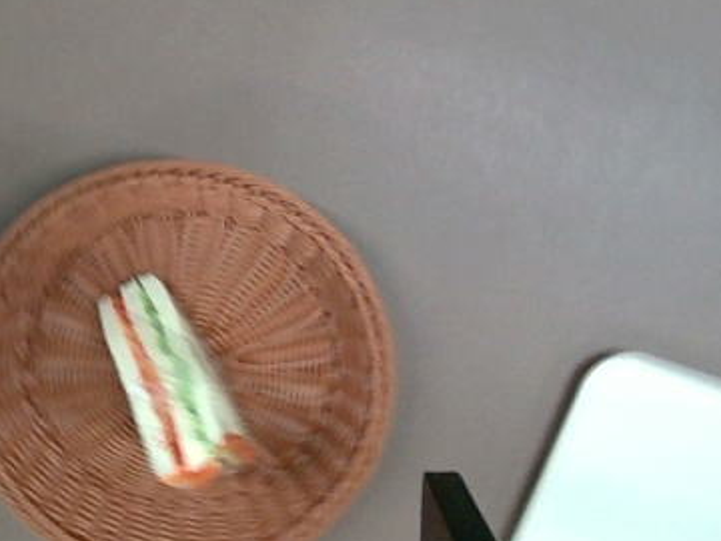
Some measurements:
Find the depth of the basket near [307, 479]. Tell me briefly. 0.564 m from the camera.
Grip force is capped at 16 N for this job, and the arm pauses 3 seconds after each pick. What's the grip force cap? The grip force is capped at 16 N.
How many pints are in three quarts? There are six pints in three quarts.
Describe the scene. A round brown wicker basket sits on a plain grey surface with a sandwich-like item inside it. A pale, round-cornered object is partly visible at the lower right, and a dark shape pokes in from the bottom edge.
Give the depth of the sandwich near [173, 383] relative to the camera. Tell me briefly. 0.474 m.
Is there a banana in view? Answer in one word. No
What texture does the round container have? It has a woven, wicker-like texture with strands fanning out from the center.
